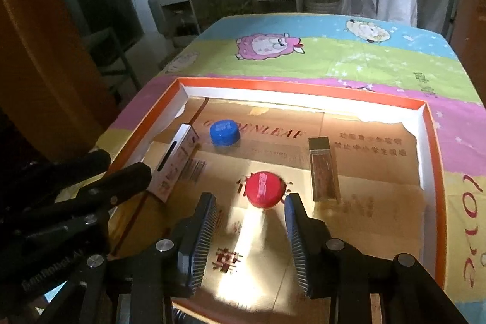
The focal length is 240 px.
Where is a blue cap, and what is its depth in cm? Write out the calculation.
Location: (223, 131)
Edge pixels: (210, 135), (238, 130)
Size in pixels = √((238 − 210)² + (135 − 130)²) = 28 px
True size ≈ 2.9 cm
Distance = focal length × true size ÷ size in pixels = 240 × 2.9 ÷ 28 = 24.9 cm
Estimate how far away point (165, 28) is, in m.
1.956
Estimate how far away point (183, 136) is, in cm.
22.1
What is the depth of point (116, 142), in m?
0.278
